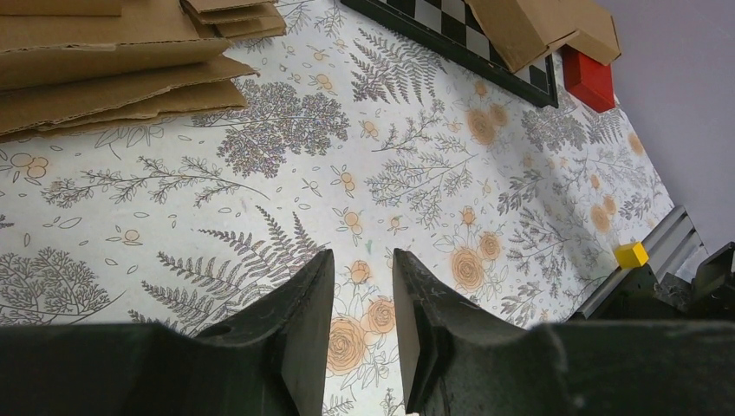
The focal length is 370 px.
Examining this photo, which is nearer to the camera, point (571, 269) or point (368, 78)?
point (368, 78)

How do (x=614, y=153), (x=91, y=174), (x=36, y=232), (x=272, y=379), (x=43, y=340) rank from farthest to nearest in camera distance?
(x=614, y=153) > (x=91, y=174) > (x=36, y=232) > (x=272, y=379) > (x=43, y=340)

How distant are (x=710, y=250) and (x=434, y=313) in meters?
0.789

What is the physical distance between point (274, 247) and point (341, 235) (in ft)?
0.185

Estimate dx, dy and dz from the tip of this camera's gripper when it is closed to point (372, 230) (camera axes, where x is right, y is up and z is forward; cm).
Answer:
(0.5, 0.3, 16.9)

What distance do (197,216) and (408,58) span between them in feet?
0.909

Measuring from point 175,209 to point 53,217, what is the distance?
0.210 feet

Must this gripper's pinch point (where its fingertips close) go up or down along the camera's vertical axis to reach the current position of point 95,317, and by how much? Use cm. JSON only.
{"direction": "down", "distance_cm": 4.2}

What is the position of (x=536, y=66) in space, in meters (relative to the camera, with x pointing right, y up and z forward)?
(0.221, 0.193, 0.491)

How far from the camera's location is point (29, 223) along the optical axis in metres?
0.209

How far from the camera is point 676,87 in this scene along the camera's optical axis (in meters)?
0.589

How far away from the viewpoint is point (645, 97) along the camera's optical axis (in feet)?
2.045

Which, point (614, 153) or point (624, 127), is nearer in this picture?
point (614, 153)

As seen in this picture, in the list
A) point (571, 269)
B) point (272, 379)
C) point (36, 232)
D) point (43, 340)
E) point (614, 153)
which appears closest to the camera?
point (43, 340)

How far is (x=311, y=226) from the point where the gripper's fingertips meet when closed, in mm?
149

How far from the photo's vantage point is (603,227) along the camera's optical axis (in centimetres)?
49.7

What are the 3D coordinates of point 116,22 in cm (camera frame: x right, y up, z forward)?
(-16.2, 12.1, 23.6)

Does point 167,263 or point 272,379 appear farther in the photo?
point 167,263

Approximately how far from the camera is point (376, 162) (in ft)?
1.121

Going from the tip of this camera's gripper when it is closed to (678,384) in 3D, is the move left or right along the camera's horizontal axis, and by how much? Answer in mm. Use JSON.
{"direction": "right", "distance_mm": 27}

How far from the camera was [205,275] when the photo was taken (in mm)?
245

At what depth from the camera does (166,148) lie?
10.08 inches

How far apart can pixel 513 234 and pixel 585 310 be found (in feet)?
0.427

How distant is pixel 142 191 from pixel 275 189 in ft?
0.289

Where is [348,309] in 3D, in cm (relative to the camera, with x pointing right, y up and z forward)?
(-1.6, -7.5, 28.7)

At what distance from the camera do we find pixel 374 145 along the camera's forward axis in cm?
34.7

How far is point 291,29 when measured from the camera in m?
0.338
